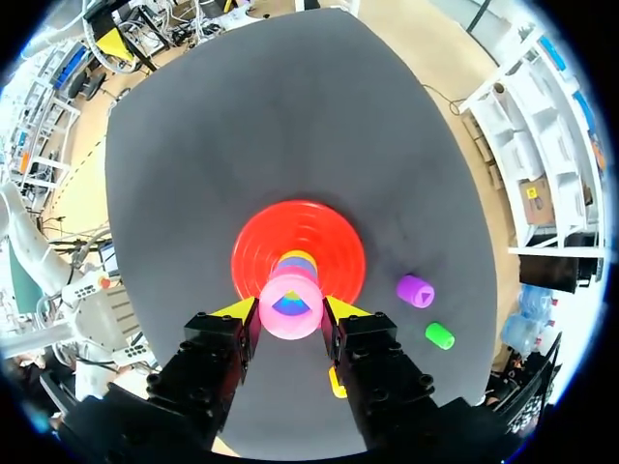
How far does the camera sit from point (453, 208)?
247mm
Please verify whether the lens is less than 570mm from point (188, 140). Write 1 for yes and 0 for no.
1
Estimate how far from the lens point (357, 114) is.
264mm
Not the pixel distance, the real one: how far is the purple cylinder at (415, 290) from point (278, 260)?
173mm
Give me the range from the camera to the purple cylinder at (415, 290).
211mm
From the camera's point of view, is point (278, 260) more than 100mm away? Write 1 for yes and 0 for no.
1
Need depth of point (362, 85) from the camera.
264mm
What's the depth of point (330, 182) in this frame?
264mm
